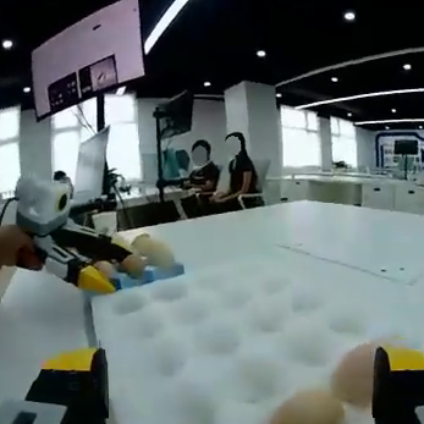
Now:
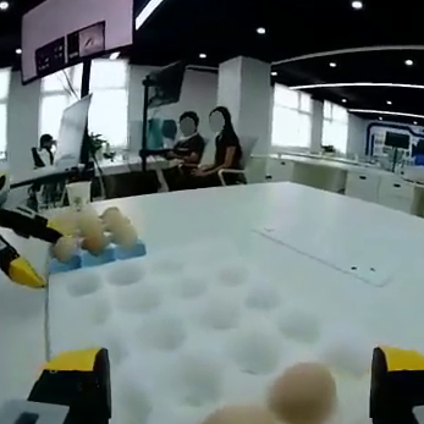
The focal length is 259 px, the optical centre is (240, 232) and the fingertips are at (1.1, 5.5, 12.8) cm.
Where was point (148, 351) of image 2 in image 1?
[204, 357]
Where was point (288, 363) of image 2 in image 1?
[342, 357]
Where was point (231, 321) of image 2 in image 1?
[280, 325]
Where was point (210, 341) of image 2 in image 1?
[264, 344]
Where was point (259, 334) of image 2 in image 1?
[309, 334]
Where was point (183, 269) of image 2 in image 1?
[224, 283]
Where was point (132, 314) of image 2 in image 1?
[183, 326]
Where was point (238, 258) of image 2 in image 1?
[273, 270]
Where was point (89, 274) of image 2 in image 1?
[132, 294]
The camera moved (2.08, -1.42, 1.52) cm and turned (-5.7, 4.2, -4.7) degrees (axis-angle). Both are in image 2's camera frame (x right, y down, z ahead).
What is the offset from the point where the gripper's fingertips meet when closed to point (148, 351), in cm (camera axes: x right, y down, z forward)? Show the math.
Match in image 1: (204, 357)
Lens distortion: too large to triangulate
Depth ≈ 17.1 cm
Right of the camera ≈ -6.9 cm
Down from the camera ≈ 8.9 cm
Offset = (right, down, depth) - fingertips = (-6.9, 8.9, 17.1) - (1.1, 5.5, 12.8) = (-8.0, 3.4, 4.3) cm
Would the fingertips close on that exact spot? no
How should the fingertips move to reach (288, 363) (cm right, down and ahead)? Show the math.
Match in image 1: (342, 357)
Lens distortion: too large to triangulate
Depth ≈ 16.7 cm
Right of the camera ≈ 3.5 cm
Down from the camera ≈ 9.5 cm
Offset = (right, down, depth) - fingertips = (3.5, 9.5, 16.7) - (1.1, 5.5, 12.8) = (2.4, 4.0, 3.9) cm
Would the fingertips close on that exact spot? no
